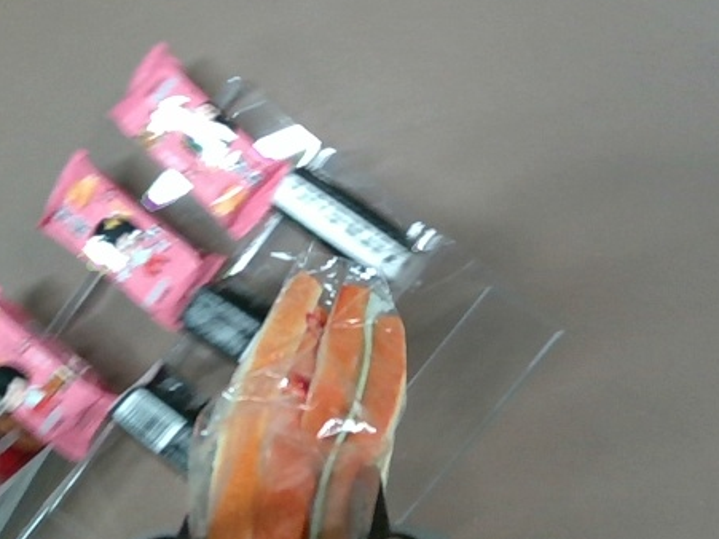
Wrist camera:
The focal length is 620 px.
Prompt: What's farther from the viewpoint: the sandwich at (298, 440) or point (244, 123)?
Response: Point (244, 123) is more distant.

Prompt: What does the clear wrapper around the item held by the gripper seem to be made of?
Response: Thin clear plastic

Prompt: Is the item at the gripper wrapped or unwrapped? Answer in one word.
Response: Wrapped

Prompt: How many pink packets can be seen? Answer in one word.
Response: Three

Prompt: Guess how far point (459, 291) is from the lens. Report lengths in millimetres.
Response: The camera is 459 mm from point (459, 291).

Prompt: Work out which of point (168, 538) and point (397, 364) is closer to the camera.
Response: I'd say point (168, 538).

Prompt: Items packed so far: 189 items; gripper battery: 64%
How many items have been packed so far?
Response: So far, 189 items have been packed.

